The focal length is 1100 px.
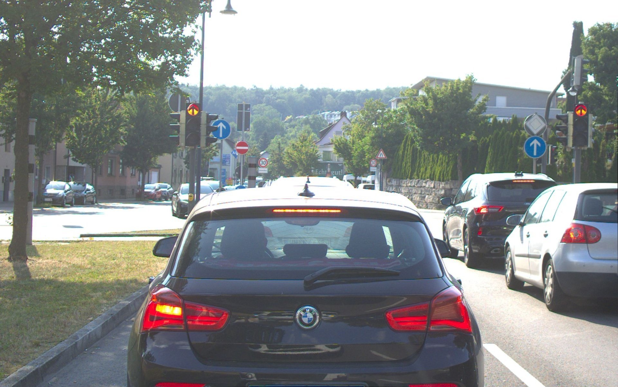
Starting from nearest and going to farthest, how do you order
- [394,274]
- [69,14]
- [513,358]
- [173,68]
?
[394,274], [513,358], [69,14], [173,68]

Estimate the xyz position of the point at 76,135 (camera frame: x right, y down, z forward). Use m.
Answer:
(-16.37, -3.80, 78.34)

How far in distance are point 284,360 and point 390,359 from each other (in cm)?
47

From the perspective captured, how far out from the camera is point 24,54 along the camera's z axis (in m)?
16.6

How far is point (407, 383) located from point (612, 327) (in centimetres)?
717

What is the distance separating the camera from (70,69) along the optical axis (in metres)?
16.4

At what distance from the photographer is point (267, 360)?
16.0 ft

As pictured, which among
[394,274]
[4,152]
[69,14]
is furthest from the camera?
[4,152]

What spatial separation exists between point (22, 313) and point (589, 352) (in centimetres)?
553

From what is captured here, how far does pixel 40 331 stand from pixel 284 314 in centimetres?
545

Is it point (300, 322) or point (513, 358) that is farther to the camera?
point (513, 358)

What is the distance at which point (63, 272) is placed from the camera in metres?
16.1

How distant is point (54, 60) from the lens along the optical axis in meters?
15.7

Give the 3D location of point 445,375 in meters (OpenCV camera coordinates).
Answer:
(0.61, 0.82, 4.87)

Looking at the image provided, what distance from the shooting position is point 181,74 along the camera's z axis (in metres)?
16.8

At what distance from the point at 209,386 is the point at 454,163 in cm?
6330

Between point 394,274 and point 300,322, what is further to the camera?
point 394,274

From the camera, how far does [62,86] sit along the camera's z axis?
622 inches

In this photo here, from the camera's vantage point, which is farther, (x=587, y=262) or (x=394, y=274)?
(x=587, y=262)

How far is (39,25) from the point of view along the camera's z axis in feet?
49.2

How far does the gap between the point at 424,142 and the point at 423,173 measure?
2.18m

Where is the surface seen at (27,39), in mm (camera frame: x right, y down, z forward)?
(-4295, -2286, 16950)

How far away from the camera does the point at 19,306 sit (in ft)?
38.7
